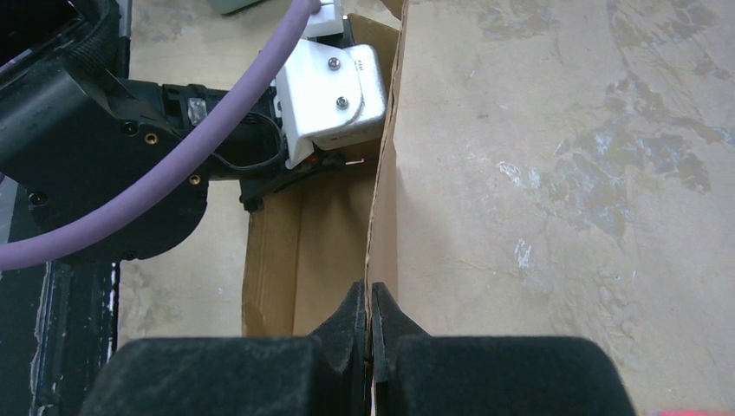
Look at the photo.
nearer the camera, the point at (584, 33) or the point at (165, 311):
The point at (165, 311).
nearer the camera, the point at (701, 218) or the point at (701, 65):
The point at (701, 218).
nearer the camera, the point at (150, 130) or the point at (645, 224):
The point at (150, 130).
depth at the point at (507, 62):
38 centimeters.
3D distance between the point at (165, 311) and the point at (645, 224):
41 centimeters.
